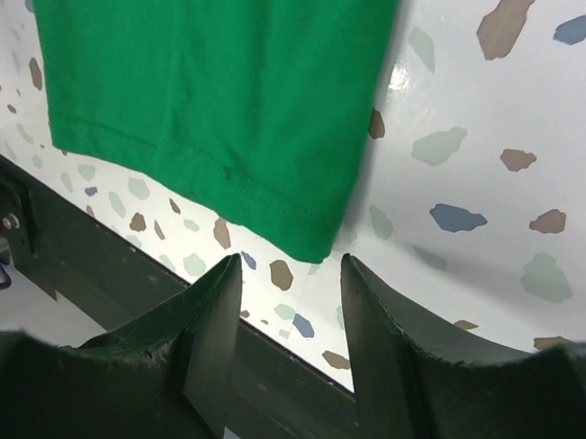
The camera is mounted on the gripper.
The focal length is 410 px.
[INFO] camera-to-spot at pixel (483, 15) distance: 12.1 centimeters
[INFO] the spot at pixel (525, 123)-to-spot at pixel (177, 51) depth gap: 4.9 centimeters
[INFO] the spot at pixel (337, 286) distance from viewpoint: 19.9 centimeters
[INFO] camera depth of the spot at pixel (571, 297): 14.3 centimeters
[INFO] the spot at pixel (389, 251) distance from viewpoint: 17.5 centimeters
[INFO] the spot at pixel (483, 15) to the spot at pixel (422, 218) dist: 7.3 centimeters
